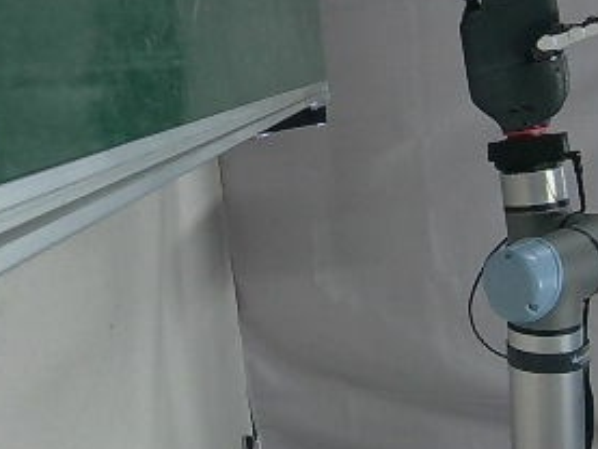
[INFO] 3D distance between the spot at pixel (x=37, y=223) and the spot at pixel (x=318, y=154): 1236 mm
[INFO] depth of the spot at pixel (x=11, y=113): 219 mm
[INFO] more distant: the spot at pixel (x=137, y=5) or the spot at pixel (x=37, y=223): the spot at pixel (x=137, y=5)
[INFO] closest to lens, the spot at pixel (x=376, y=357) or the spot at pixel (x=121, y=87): the spot at pixel (x=121, y=87)
